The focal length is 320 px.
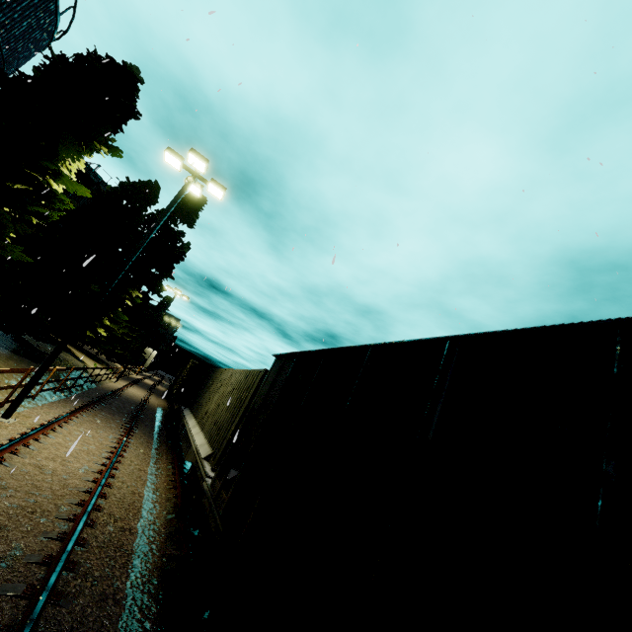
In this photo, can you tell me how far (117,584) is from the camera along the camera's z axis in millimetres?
4875

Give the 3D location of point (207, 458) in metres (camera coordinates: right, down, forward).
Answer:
(-2.78, 3.67, 8.13)

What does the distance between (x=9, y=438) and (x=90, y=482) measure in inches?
86.9

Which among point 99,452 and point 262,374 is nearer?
point 262,374

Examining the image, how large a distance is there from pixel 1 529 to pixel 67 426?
6936 millimetres

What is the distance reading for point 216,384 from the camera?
1358cm

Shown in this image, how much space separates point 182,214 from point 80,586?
30232 mm

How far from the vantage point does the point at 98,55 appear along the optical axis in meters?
8.85

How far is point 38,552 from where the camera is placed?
4.60 metres

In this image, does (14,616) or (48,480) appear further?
(48,480)

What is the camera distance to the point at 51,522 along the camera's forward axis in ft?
17.7

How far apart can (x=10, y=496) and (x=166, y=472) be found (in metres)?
5.81

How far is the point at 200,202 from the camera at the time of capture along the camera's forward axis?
3108cm

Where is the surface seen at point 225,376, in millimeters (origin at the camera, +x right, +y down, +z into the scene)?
(-3693, 2482, 12914)

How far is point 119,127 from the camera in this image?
30.0 feet

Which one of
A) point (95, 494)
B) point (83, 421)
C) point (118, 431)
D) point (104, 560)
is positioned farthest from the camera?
point (118, 431)

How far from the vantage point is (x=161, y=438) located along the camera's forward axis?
15609 mm

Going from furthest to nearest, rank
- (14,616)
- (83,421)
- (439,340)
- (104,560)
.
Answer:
(83,421) > (104,560) > (14,616) > (439,340)

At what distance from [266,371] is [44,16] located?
56.5 feet

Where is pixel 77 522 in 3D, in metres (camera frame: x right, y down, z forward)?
(-4.22, 3.66, 5.60)

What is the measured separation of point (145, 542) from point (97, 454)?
438cm

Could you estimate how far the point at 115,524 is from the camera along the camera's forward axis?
6316mm

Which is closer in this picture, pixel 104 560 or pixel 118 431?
pixel 104 560
